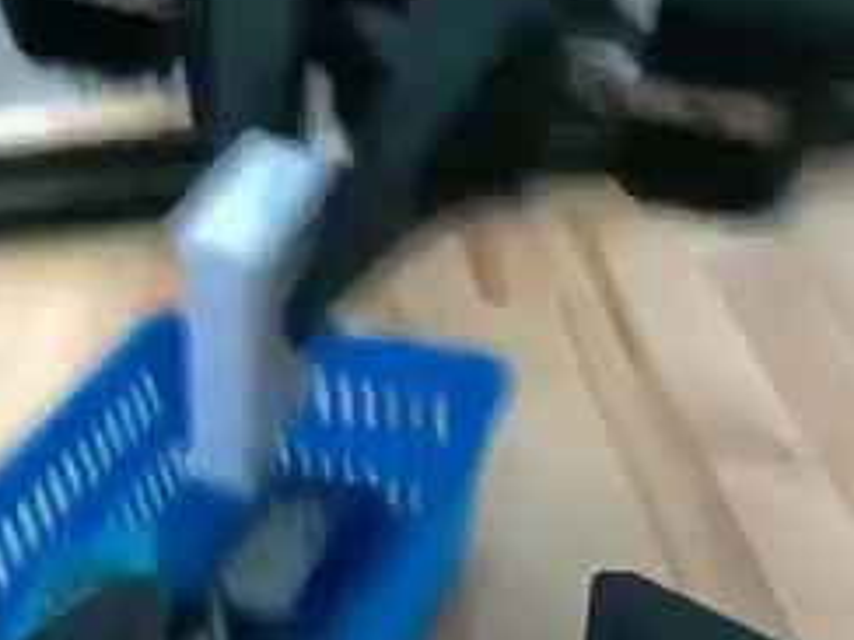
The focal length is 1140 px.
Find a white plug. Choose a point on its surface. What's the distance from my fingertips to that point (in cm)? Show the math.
Where the fingertips would meet: pixel (385, 615), depth ≈ 11.0 cm
White plug: pixel (250, 208), depth ≈ 20.1 cm
Ahead = object depth − fingertip depth = 20.1 − 11.0 = 9.1 cm
Right of the fingertips ≈ -1.5 cm
Down from the fingertips ≈ -5.6 cm
Total distance = √(ahead² + right² + down²) = √(9.1² + (-1.5)² + (-5.6)²) = 10.8 cm
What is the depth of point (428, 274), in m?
0.454
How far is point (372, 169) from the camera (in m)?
0.214
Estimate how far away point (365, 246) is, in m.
0.213
